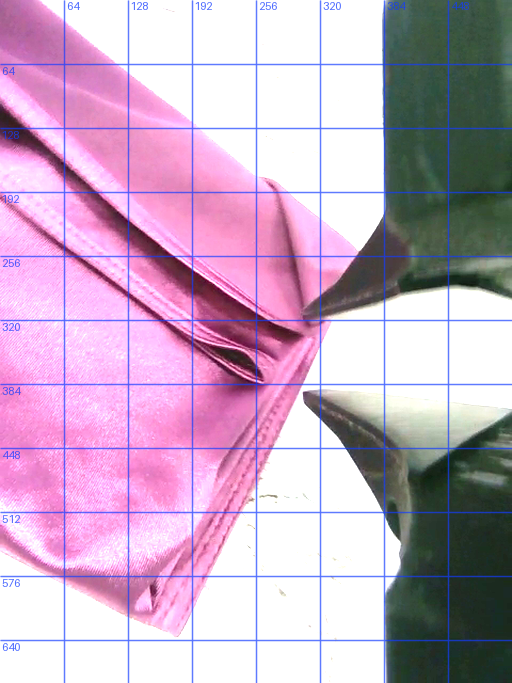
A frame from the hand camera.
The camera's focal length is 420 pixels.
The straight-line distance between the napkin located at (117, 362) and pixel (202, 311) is 0.039 m.
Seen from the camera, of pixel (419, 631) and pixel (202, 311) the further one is pixel (202, 311).
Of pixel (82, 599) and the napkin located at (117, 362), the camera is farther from the napkin located at (117, 362).
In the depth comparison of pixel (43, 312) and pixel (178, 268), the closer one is pixel (43, 312).
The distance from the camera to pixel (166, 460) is 0.146 m.
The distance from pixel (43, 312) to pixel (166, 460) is 0.068 m.
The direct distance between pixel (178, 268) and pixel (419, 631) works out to 0.152 m.
